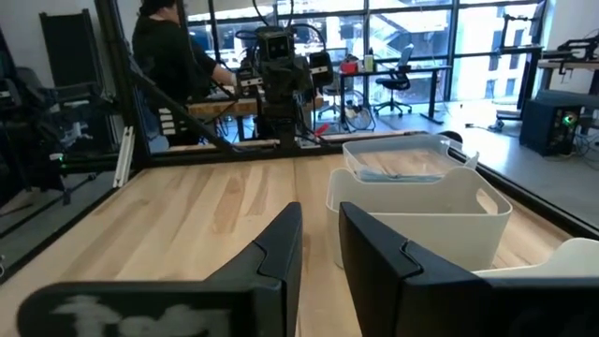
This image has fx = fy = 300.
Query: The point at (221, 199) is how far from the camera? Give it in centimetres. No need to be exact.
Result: About 55 centimetres
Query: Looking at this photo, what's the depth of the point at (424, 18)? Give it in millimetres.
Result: About 4302 millimetres
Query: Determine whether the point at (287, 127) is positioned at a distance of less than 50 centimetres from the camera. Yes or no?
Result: No
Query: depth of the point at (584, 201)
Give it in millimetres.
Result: About 2069 millimetres
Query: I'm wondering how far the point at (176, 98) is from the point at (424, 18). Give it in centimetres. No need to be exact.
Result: About 394 centimetres
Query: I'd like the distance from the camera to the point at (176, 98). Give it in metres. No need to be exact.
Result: About 1.78 metres
